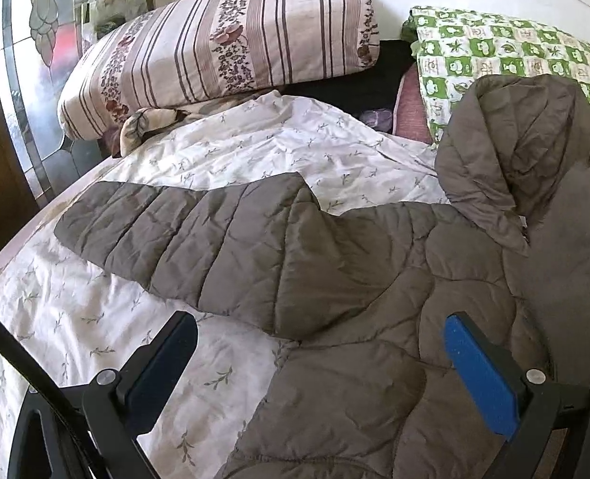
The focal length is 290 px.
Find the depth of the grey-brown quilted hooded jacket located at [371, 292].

approx. 9.7 in

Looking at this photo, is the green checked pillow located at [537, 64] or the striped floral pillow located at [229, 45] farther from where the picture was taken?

the striped floral pillow

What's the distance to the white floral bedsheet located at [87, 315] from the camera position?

approx. 9.5 in

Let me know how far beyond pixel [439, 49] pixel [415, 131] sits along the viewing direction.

approx. 3.9 in

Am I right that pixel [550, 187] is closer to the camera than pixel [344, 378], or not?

no

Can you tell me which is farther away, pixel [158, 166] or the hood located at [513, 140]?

pixel [158, 166]

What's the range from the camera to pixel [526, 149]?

approx. 11.7 in

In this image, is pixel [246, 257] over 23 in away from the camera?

no

